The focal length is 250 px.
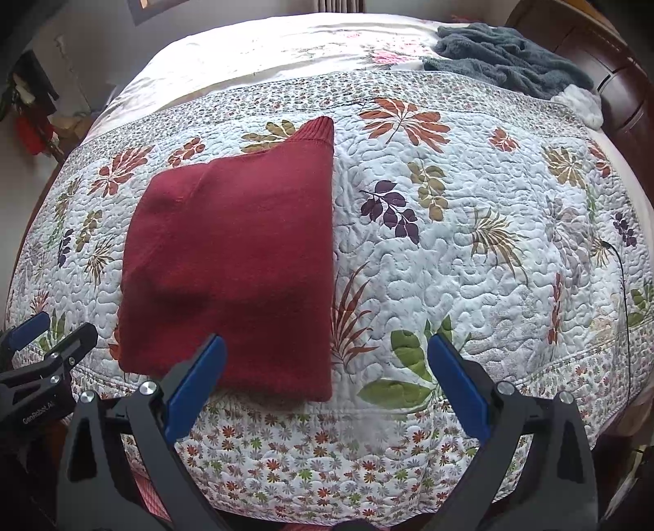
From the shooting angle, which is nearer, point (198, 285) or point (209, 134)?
point (198, 285)

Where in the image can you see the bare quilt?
(470, 253)

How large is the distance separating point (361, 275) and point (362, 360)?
88 millimetres

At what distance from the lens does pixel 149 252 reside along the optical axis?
202 millimetres

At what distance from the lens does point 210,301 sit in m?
0.199

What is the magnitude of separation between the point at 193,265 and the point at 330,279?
0.410 feet

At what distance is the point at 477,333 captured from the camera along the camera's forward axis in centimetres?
23.2

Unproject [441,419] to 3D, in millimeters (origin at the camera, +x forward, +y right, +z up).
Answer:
(197, 113, -149)

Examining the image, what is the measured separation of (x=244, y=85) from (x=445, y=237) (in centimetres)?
58.3

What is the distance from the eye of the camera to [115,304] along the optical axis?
0.254m

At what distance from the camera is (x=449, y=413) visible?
0.198 meters

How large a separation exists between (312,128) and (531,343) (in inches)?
14.87

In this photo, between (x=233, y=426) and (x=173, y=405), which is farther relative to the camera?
(x=233, y=426)

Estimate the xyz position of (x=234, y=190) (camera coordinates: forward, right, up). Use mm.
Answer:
(236, -94, 80)

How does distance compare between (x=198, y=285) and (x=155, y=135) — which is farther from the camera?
(x=155, y=135)

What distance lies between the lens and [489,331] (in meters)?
0.233

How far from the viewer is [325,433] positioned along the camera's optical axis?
19.8 centimetres

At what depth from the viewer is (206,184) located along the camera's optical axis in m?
0.238
